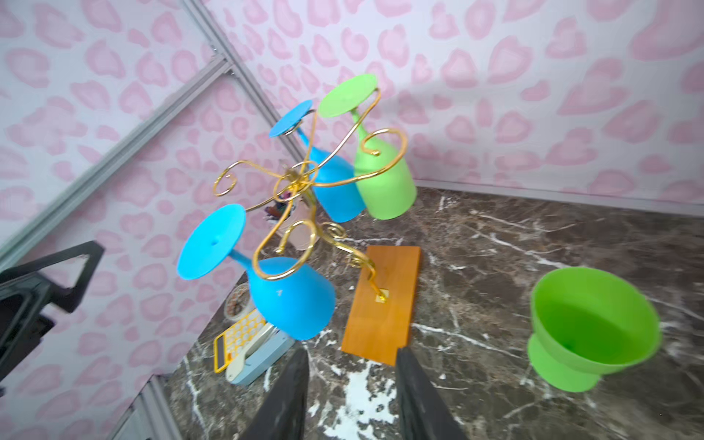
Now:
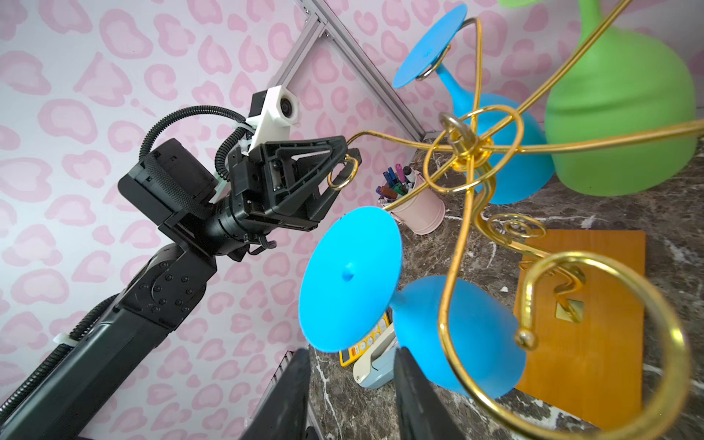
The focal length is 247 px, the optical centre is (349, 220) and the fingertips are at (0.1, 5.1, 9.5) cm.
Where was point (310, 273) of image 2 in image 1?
[190, 243]
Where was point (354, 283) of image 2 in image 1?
[216, 246]
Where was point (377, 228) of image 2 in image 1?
[235, 215]
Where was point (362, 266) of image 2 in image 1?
[223, 236]
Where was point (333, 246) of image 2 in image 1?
[208, 227]
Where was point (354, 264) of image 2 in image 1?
[220, 236]
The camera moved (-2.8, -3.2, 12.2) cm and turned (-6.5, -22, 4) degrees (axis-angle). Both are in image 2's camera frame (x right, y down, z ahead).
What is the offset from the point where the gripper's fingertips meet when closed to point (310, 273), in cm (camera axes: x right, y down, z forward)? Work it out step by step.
In image 1: (190, 243)
Lens distortion: small
With the camera's turn undone = (190, 243) rotated by (6.5, 22, -4) degrees = (303, 220)
Shift in y = 220 - 273 = -53 px
Pixels from centre = 220 - 220 = 0 px
Depth = (focal length * move down - pixels from centre * move ahead) / shift = (247 * (-3.2) - 0 * 12.2) / (-53) = (-790.4 - 0) / (-53) = -790.4 / (-53) = 14.9 cm
Right of the camera ≈ -2.4 cm
Down from the camera ≈ 3.0 cm
Offset = (right, down, depth) - fingertips = (-2.4, 3.0, 14.9) - (0.1, 5.1, 9.5) = (-2.5, -2.1, 5.4) cm
Between the fingers? no
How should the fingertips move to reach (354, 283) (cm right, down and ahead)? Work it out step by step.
In image 1: (216, 246)
Lens distortion: small
With the camera's turn undone = (216, 246) rotated by (6.5, 22, -4) degrees = (323, 221)
Shift in y = 221 - 283 = -62 px
Pixels from centre = 221 - 220 = 1 px
Depth = (focal length * move down - pixels from centre * move ahead) / shift = (247 * (-3.2) - 1 * 12.2) / (-62) = (-790.4 - 12.2) / (-62) = -802.6 / (-62) = 12.9 cm
Right of the camera ≈ 0.3 cm
Down from the camera ≈ 3.1 cm
Offset = (right, down, depth) - fingertips = (0.3, 3.1, 12.9) - (0.1, 5.1, 9.5) = (0.2, -2.0, 3.4) cm
Between the fingers? no
